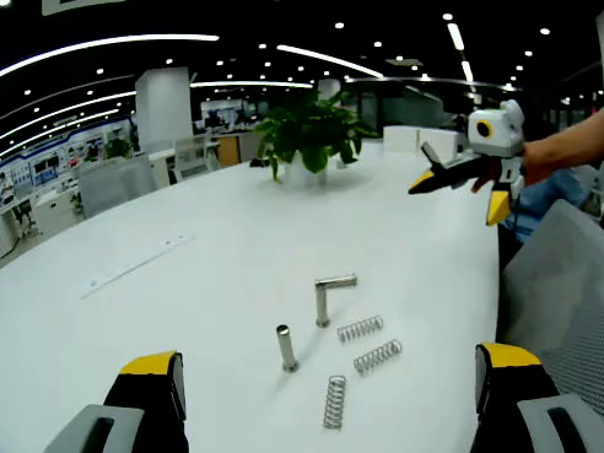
Question: Estimate the extra distance from the camera to the strip seen at [135, 263] compared with the pins seen at [287, 348]. (in centimeters) Roughly is fine.
Answer: 23

Question: Estimate the extra distance from the camera to the spot at pixel [410, 205] compared with the spot at pixel [460, 340]. (in centimeters) Roughly is fine.
Answer: 39

Question: Estimate the extra distance from the camera to the spot at pixel [470, 254] compared with the spot at pixel [535, 330]. (in centimeters) Roughly is fine.
Answer: 20

Question: Estimate the extra distance from the camera to the spot at pixel [538, 237] compared with the spot at pixel [228, 387]. (in centimeters) Roughly is fine.
Answer: 5

Question: Say the depth of the spot at pixel [286, 436]. (in centimeters) Roughly is fine.
Answer: 17

